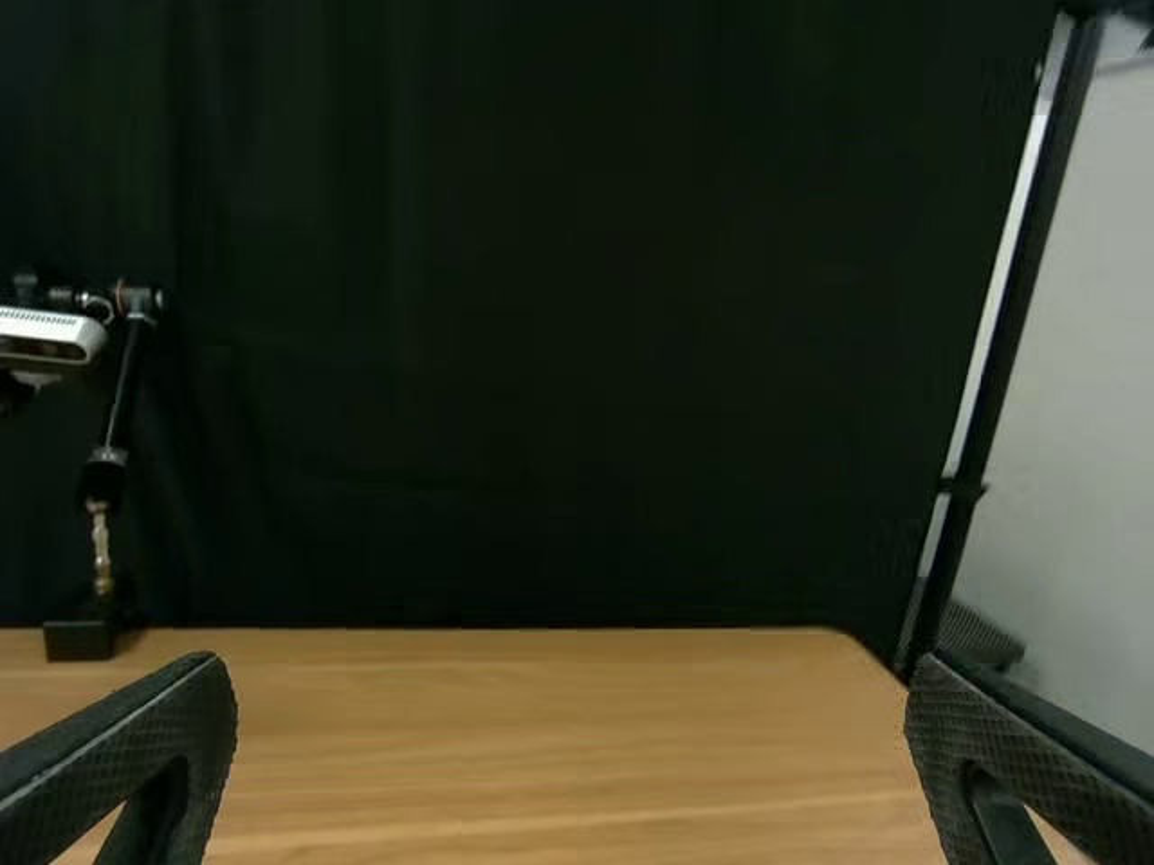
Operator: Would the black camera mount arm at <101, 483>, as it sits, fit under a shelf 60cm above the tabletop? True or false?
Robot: true
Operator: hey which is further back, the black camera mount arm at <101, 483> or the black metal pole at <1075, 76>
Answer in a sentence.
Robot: In terms of distance to the camera, between the black camera mount arm at <101, 483> and the black metal pole at <1075, 76> the larger belongs to the black metal pole.
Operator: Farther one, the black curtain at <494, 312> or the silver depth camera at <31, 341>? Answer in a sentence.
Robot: Checking the black curtain at <494, 312> against the silver depth camera at <31, 341>, the farther from the camera turns out to be the black curtain.
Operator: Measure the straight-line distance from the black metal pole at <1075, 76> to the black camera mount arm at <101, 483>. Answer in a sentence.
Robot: The 3D distance between the black metal pole at <1075, 76> and the black camera mount arm at <101, 483> comes to 104.0cm.
